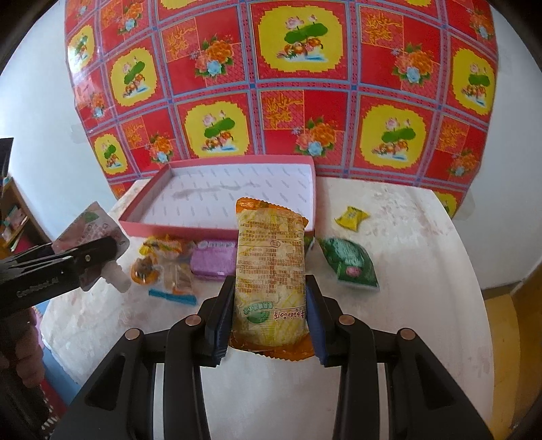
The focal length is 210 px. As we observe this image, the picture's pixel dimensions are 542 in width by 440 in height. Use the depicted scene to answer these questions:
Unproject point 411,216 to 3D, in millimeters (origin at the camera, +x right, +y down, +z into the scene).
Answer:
(199, -15, 248)

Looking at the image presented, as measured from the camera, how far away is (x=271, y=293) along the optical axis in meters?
0.098

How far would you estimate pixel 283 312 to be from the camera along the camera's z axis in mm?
93

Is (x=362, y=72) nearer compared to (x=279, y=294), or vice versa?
(x=279, y=294)

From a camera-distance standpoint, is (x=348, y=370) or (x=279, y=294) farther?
(x=279, y=294)

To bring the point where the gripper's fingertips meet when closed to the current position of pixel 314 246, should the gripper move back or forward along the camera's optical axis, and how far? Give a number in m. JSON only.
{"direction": "forward", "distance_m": 0.103}

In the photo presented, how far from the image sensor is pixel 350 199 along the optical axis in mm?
288

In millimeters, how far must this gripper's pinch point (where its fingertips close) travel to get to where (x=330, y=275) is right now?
95

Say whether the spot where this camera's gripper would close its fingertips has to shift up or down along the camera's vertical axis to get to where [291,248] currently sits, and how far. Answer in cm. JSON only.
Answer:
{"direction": "up", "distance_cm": 2.4}

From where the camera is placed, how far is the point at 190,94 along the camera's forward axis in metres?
0.267

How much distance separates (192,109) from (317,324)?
346 millimetres

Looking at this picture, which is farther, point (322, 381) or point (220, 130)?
point (220, 130)

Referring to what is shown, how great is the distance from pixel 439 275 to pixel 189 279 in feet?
0.914

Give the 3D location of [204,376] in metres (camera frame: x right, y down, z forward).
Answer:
(-0.056, 0.126, 0.136)

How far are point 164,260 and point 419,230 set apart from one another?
1.031 ft

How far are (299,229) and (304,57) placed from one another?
247 mm

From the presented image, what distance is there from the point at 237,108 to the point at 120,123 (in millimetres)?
256

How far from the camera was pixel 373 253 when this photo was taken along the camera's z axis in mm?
216

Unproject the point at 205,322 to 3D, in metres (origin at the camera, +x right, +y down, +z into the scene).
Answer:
(-0.026, 0.038, 0.074)

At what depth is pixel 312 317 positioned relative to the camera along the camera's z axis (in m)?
0.086

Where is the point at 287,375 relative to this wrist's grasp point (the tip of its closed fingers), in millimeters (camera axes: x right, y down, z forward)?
(12, 82, 6)

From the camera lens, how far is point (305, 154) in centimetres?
32.0

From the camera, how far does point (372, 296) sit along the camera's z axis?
179 millimetres

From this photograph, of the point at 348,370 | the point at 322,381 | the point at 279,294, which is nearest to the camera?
the point at 348,370

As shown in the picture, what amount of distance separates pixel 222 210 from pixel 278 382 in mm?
225

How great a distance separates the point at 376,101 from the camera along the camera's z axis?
0.232 m

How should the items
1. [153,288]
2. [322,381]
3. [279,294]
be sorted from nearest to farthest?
[279,294]
[322,381]
[153,288]
